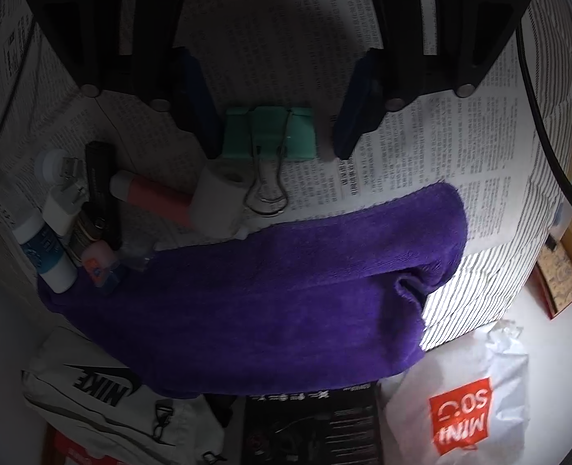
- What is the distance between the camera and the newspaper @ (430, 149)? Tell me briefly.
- The camera depth at the newspaper @ (430, 149) is 12.1 cm.
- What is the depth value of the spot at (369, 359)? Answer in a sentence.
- Along the camera's viewing axis, the spot at (369, 359) is 24.6 cm out.
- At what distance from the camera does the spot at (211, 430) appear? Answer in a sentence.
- The spot at (211, 430) lies at roughly 31.7 cm from the camera.
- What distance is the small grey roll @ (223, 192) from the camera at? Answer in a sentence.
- The small grey roll @ (223, 192) appears at a camera distance of 11.1 cm.
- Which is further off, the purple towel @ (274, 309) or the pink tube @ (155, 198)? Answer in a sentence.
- Ranking the purple towel @ (274, 309) and the pink tube @ (155, 198) by depth, the farther comes out as the purple towel.
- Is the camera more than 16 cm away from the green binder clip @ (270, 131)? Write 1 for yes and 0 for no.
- 0
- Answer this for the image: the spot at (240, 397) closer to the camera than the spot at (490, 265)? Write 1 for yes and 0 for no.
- 0
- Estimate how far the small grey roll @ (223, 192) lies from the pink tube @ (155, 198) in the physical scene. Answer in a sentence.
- The pink tube @ (155, 198) and the small grey roll @ (223, 192) sit about 4.8 cm from each other.
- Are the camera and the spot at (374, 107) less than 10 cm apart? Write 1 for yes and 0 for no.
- 1
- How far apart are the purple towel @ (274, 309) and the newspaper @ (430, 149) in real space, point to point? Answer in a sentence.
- A string stretched from the purple towel @ (274, 309) to the newspaper @ (430, 149) would measure 16.3 cm.
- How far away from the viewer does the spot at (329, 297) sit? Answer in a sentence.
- From the viewpoint of this photo, the spot at (329, 297) is 19.0 cm away.
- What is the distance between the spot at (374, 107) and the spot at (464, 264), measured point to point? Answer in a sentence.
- A string stretched from the spot at (374, 107) to the spot at (464, 264) would measure 18.8 cm.
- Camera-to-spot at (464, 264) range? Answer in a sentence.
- From the viewpoint of this photo, the spot at (464, 264) is 18.7 cm away.
